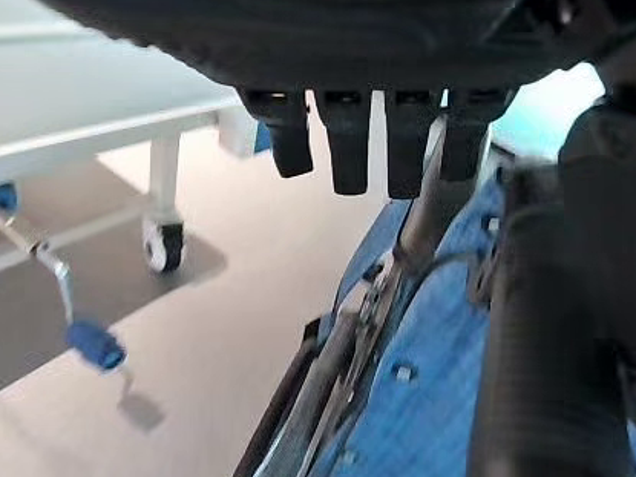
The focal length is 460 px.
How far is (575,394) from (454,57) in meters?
0.05

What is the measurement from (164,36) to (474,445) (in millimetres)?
76

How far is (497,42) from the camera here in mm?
60

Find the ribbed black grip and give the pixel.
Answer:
(544, 459)

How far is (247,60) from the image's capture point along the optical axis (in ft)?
0.23

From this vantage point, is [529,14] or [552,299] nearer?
[529,14]

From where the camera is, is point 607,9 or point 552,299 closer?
point 607,9

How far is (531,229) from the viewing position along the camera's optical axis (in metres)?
0.10

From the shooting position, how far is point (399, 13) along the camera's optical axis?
0.06 m

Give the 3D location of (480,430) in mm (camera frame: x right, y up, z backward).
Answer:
(27, -32, -73)

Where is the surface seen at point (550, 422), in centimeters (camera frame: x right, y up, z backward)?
(3.5, -2.8, -6.5)

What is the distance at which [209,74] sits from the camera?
80 mm

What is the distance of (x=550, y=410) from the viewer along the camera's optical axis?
66 millimetres

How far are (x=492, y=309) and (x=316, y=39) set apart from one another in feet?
0.20

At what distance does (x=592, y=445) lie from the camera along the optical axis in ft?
0.20

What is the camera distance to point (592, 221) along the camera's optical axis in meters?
0.06

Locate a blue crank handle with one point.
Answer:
(98, 347)

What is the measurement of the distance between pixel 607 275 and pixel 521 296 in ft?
0.08
